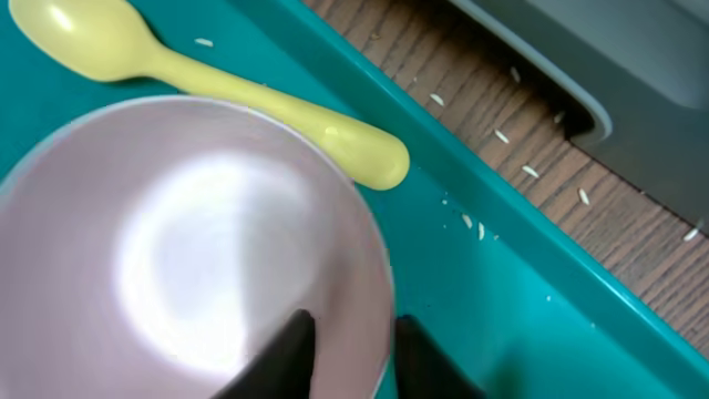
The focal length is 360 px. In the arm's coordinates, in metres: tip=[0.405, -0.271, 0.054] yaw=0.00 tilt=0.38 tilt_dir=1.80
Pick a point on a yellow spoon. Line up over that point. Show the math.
Yellow spoon: at (92, 33)
Spot straight below the gripper: (359, 299)
Gap right in the image: about -0.101 m
Gap up in the image: about 0.092 m
Image right, in the arm's axes = (cos(yaw), sin(yaw)) = (cos(0.00), sin(0.00)) = (1.000, 0.000)
Image up, in the arm's axes = (-sin(yaw), cos(yaw)) = (0.000, 1.000)
Move = gap right * image right + gap up * image up = -0.101 * (1.000, 0.000) + 0.092 * (0.000, 1.000) = (-0.101, 0.092) m
Goal = tip + move = (0.405, -0.271) + (-0.101, 0.092) = (0.304, -0.179) m
Length of the move = sqrt((-0.101)^2 + 0.092^2) = 0.137 m
Lined up before the move (within 0.02 m)? 0.137 >= 0.02, so no
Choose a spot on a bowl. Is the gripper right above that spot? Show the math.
Bowl: at (188, 227)
Spot straight below the gripper: (359, 299)
Gap right in the image: about -0.062 m
Gap up in the image: about 0.021 m
Image right, in the arm's axes = (cos(yaw), sin(yaw)) = (cos(0.00), sin(0.00)) = (1.000, 0.000)
Image up, in the arm's axes = (-sin(yaw), cos(yaw)) = (0.000, 1.000)
Move = gap right * image right + gap up * image up = -0.062 * (1.000, 0.000) + 0.021 * (0.000, 1.000) = (-0.062, 0.021) m
Goal = tip + move = (0.405, -0.271) + (-0.062, 0.021) = (0.343, -0.250) m
Length of the move = sqrt((-0.062)^2 + 0.021^2) = 0.065 m
Lined up (within 0.02 m)? 0.065 >= 0.02, so no
